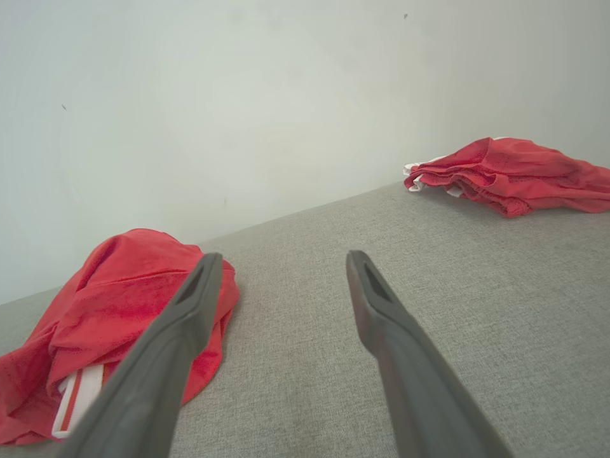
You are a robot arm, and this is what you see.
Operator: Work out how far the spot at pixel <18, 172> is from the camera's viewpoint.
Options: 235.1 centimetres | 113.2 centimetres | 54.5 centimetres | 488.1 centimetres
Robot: 54.5 centimetres
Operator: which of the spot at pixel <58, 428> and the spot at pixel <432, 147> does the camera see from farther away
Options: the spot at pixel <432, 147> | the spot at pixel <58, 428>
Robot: the spot at pixel <432, 147>
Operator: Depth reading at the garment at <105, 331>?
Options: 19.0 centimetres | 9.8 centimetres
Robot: 19.0 centimetres
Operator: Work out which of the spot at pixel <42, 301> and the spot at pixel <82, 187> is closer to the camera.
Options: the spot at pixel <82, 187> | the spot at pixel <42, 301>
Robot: the spot at pixel <42, 301>
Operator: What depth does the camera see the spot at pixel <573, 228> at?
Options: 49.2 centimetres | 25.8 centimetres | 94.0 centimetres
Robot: 25.8 centimetres
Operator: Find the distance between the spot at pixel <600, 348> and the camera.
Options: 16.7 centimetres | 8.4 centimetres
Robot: 16.7 centimetres
